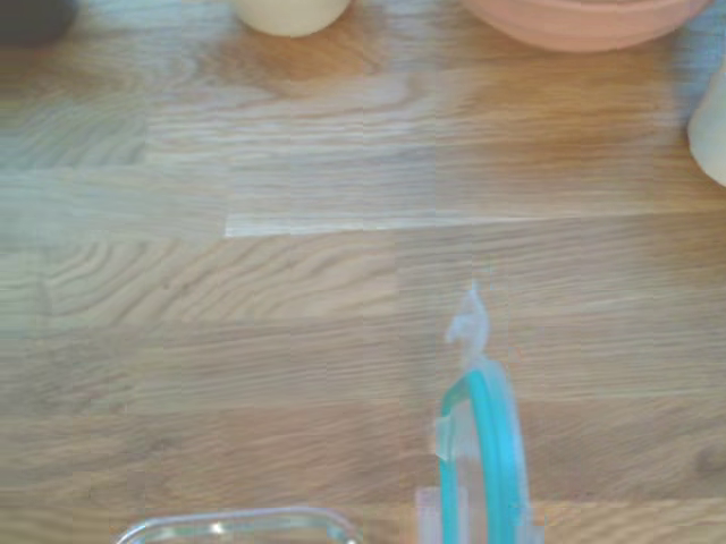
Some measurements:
Q: What's the depth to the surface at <312, 434>? Reply in plain English.
A: The surface at <312, 434> is at a depth of 362 mm.
Q: How far back from the lens is the surface at <115, 44>? Reply in plain English.
A: From the viewpoint of this photo, the surface at <115, 44> is 442 mm away.
Q: please estimate depth for the surface at <622, 506>
Reply in plain English.
A: The surface at <622, 506> lies at roughly 341 mm from the camera.
Q: If I drew a straight line from the surface at <683, 137> to the surface at <695, 426>, how long would it be? Reply in plain English.
A: In the real scene, the surface at <683, 137> and the surface at <695, 426> are separated by 162 mm, point to point.
Q: What's the depth to the surface at <695, 426>? Reply in plain English.
A: From where the picture was taken, the surface at <695, 426> is about 349 mm away.
Q: What's the depth to the surface at <683, 137>? Reply in plain English.
A: The camera sees the surface at <683, 137> at a depth of 392 mm.
Q: Please report the distance between the lens and the surface at <503, 336>. Reply in plain English.
A: The estimated depth of the surface at <503, 336> from the camera is 369 mm.
Q: dist the surface at <115, 44> to the surface at <258, 257>? Reply in plain English.
A: The actual distance between the surface at <115, 44> and the surface at <258, 257> is close to 178 mm.
